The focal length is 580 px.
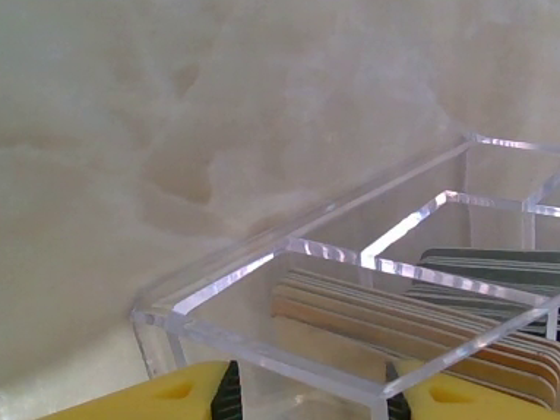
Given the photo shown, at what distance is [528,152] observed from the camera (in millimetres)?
167

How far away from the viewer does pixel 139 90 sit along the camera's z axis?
94 mm

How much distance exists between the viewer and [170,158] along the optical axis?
10.1 cm

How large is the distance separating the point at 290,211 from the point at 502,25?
7.6 cm

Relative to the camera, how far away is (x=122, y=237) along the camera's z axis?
101 millimetres

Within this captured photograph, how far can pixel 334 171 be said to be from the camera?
0.409 feet

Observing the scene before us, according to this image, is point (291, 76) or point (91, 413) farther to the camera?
point (291, 76)

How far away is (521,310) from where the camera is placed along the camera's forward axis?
0.097 metres

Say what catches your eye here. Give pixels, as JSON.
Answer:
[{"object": "clear box", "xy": [290, 256]}]

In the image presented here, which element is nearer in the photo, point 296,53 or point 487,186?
point 296,53

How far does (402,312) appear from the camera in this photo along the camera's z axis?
10.1 cm

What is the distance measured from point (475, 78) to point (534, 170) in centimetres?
4.6

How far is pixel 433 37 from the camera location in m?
0.129

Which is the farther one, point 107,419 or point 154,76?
point 154,76

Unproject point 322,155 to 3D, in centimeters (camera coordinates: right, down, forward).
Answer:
(0.9, -1.1, 12.1)

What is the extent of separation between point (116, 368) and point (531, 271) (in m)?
0.081

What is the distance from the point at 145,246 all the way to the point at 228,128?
0.085 ft

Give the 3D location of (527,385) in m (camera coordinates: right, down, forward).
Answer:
(0.039, 0.027, 0.089)
